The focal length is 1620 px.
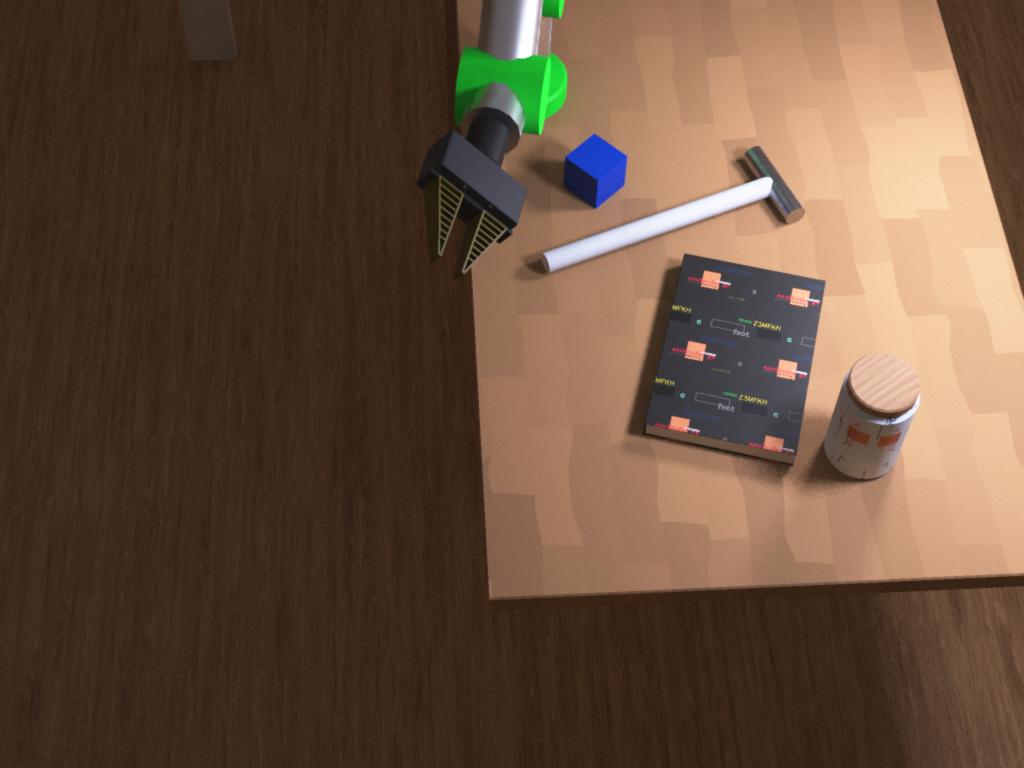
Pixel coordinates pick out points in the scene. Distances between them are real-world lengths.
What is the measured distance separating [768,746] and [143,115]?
168.4 centimetres

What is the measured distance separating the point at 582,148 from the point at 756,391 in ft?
1.264

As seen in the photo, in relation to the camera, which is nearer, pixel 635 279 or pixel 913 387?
pixel 913 387

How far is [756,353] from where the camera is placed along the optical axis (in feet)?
6.054

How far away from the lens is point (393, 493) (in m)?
2.668

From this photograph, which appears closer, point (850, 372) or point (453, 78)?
point (850, 372)

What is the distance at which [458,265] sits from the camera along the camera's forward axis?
1593 millimetres

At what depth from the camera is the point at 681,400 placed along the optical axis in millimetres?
1808

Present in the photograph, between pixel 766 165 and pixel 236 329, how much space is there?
1181mm

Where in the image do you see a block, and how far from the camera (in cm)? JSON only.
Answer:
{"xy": [595, 171], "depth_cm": 195.4}

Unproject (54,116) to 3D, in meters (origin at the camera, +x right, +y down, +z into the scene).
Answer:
(-0.885, -0.518, 3.128)

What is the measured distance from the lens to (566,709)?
246.0 cm

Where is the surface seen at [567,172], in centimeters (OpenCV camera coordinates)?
(6.8, -26.0, 198.5)

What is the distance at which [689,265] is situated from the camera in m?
1.915

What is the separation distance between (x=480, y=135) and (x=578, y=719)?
3.607ft

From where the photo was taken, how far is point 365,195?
302.5 cm

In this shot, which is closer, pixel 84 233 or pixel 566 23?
pixel 566 23

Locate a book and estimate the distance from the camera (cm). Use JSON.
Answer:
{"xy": [736, 359], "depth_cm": 184.0}

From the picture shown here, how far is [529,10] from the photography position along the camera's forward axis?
5.685 ft
